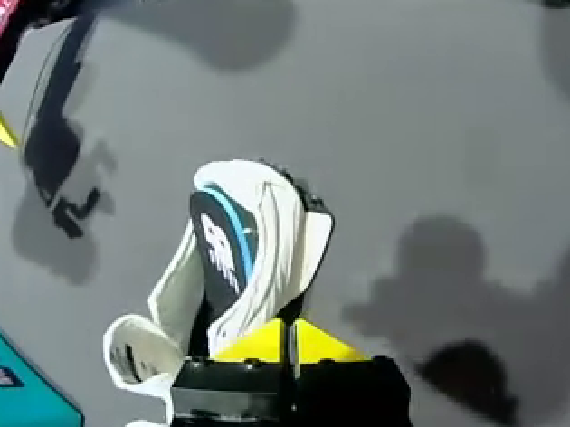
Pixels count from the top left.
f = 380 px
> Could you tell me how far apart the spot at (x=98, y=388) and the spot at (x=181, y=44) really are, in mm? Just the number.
458
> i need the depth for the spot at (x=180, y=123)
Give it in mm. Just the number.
435
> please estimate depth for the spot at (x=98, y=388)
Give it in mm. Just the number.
396
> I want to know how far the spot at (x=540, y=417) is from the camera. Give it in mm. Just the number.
234
